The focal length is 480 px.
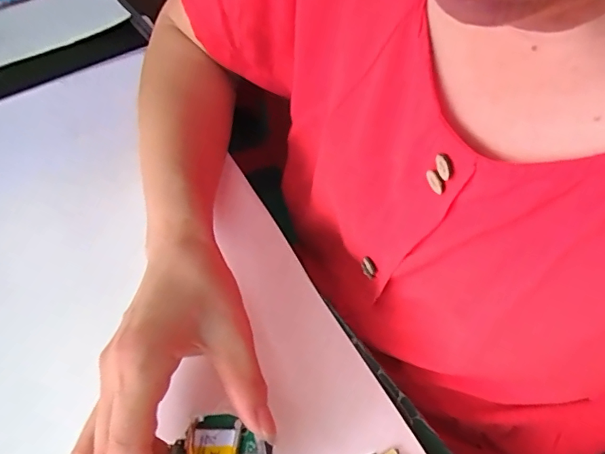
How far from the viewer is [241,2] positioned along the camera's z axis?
33.9 cm

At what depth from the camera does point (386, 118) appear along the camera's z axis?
9.80 inches

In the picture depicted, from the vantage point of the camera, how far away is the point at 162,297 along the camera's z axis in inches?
9.57

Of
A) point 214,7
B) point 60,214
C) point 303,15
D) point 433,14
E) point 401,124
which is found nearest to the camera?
point 433,14

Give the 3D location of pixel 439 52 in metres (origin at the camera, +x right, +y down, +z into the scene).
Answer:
(0.061, -0.076, 0.220)

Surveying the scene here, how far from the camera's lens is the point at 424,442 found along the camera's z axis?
27.4cm

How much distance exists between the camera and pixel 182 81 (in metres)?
0.371

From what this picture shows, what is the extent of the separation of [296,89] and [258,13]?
0.052 m

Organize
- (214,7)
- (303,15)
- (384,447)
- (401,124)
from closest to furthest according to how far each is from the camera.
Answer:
1. (401,124)
2. (384,447)
3. (303,15)
4. (214,7)

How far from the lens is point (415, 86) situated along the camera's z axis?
0.756 ft

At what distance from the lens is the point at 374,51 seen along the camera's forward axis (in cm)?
25.0

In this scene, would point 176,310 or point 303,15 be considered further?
point 303,15

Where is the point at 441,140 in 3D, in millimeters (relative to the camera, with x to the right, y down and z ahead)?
(63, -39, 220)

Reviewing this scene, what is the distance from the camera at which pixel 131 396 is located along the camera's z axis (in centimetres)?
21.3

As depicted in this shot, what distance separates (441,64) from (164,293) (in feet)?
0.563

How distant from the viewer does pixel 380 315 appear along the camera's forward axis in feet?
1.024

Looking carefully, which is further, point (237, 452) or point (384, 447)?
point (384, 447)

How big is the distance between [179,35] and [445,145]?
0.258 metres

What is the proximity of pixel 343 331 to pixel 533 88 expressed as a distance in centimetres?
18.9

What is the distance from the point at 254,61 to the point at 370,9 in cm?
14.7

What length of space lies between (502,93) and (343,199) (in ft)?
0.405

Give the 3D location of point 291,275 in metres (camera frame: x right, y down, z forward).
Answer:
(-0.008, 0.036, 0.349)
